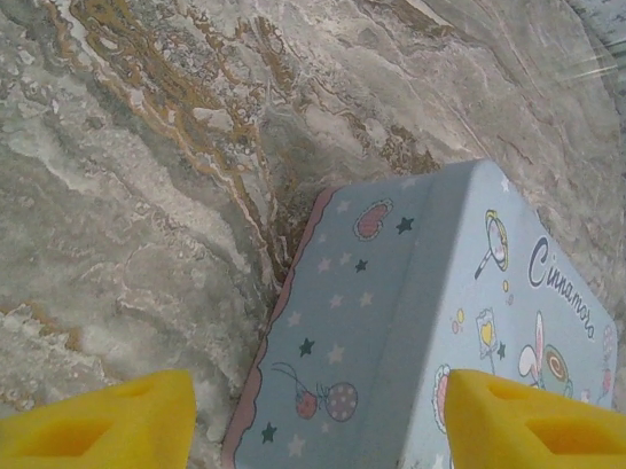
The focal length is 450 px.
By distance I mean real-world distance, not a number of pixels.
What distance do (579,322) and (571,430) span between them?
154mm

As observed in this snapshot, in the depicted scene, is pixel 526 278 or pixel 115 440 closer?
pixel 115 440

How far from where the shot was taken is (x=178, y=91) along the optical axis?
0.16 m

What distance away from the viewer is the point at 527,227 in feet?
0.55

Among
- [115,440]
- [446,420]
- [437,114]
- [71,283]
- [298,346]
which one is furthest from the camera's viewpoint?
[437,114]

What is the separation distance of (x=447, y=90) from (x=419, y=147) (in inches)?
2.10

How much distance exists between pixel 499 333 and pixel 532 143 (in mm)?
279

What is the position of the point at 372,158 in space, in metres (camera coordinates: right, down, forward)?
(0.030, -0.039, 0.230)

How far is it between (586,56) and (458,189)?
18.31 inches

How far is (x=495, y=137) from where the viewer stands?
1.078ft

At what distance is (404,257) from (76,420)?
0.10 meters

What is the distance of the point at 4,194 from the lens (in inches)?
4.68

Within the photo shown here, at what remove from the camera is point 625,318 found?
0.59 m

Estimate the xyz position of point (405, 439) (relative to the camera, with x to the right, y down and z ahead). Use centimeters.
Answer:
(2.4, 5.3, 11.7)

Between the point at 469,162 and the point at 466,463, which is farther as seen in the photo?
the point at 469,162

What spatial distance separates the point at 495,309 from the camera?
0.15m

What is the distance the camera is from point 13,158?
0.396 feet

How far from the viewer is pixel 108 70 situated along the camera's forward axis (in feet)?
0.46

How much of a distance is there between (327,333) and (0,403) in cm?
9.6

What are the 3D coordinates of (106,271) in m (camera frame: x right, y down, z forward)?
(-0.064, 0.011, 0.138)

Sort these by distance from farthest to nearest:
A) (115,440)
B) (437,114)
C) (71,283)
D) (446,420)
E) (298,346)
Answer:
1. (437,114)
2. (298,346)
3. (71,283)
4. (446,420)
5. (115,440)

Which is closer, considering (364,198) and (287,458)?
(287,458)

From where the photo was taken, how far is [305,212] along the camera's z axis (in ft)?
0.65
